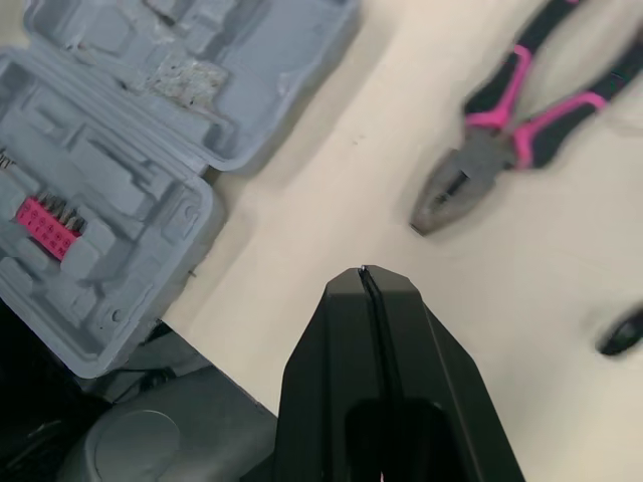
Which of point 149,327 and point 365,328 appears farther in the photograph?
point 149,327

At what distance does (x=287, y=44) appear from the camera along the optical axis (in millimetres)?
223

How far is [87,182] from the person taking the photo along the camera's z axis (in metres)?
0.227

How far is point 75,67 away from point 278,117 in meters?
0.158

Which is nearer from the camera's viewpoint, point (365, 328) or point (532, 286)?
point (365, 328)

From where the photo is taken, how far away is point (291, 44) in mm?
222

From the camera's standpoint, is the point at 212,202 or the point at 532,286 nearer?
the point at 532,286

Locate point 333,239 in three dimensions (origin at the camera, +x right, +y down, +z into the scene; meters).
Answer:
(0.005, 0.000, 0.203)

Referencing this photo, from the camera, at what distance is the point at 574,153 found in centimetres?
18.2

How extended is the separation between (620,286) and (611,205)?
0.120 feet

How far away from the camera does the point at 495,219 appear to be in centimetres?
18.5

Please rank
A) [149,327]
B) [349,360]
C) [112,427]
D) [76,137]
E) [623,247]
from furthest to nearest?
[112,427] > [76,137] > [149,327] > [623,247] > [349,360]

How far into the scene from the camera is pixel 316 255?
20.4cm

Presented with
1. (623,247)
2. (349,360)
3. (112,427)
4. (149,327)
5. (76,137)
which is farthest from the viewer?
(112,427)

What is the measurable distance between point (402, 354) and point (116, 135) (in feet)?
0.751

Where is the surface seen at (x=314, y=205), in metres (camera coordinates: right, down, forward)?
(-0.005, -0.018, 0.209)

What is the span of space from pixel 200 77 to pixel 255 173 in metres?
0.070

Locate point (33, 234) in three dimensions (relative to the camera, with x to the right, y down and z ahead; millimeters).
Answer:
(-172, -3, 228)

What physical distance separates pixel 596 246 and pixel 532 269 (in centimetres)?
2.9

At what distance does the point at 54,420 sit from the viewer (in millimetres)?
291

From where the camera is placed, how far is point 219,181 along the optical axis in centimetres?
22.2

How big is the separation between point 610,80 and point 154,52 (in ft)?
0.817

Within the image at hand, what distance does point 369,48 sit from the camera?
219mm
